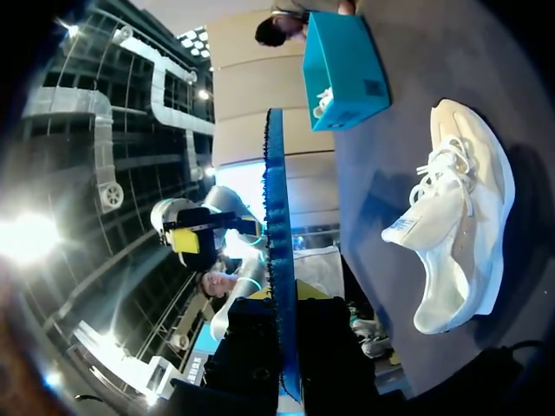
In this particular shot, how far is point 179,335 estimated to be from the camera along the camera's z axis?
15.780ft

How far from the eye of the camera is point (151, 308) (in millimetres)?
4213

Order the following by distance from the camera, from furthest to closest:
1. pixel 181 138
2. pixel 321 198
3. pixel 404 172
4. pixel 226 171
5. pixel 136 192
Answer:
pixel 181 138 → pixel 136 192 → pixel 321 198 → pixel 226 171 → pixel 404 172

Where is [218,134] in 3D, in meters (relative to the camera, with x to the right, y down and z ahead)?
(-0.869, -0.961, 1.975)

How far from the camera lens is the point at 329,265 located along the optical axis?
1.045 metres

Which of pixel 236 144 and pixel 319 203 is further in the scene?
pixel 319 203

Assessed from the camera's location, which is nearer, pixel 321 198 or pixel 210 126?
pixel 321 198

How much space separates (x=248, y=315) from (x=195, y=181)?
7.279m

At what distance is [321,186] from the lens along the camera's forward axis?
2.086 meters

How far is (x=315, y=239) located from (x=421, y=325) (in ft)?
7.277

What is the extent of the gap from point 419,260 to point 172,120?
6659mm

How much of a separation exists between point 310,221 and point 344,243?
1.351 meters

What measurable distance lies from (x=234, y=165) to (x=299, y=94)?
3.801ft

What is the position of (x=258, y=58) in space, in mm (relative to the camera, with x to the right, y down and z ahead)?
(-403, -2010, 1716)

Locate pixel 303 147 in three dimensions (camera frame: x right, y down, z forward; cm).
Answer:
(14.5, -72.0, 192.1)

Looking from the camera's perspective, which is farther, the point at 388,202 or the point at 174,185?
the point at 174,185

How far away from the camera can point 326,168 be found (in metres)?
1.984

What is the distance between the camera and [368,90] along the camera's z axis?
30.7 cm

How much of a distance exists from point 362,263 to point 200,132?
23.279ft

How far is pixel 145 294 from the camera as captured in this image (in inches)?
161.28

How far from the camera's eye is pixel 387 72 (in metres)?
0.277

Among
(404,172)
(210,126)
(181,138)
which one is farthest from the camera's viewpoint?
(210,126)

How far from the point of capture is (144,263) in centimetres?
424.9
